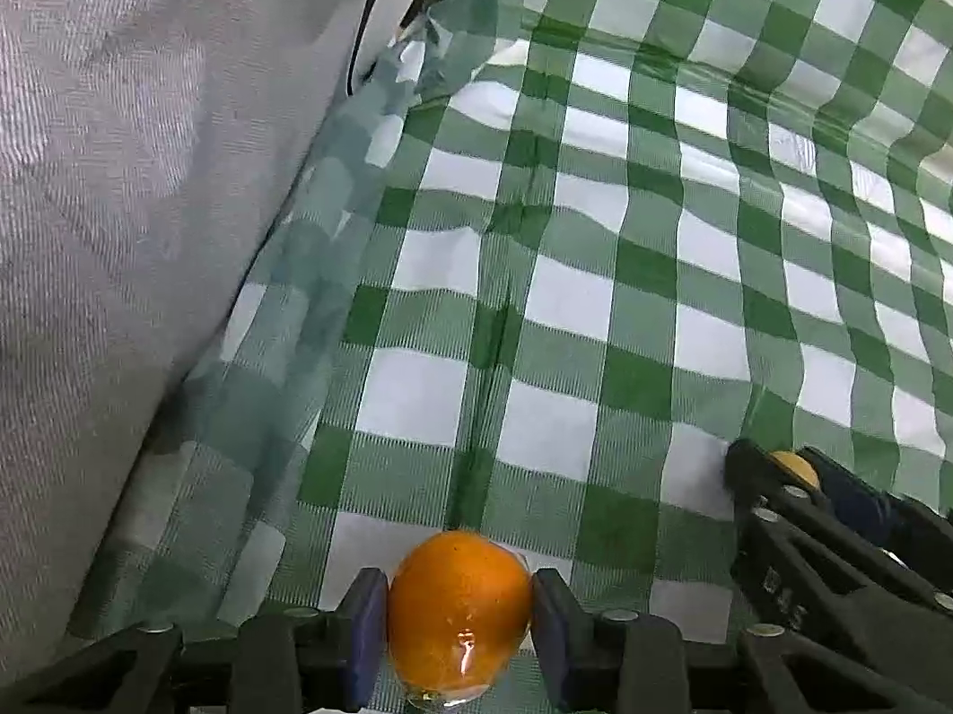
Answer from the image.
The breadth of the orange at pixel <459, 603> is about 3cm.
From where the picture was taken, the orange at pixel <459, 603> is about 13cm away.
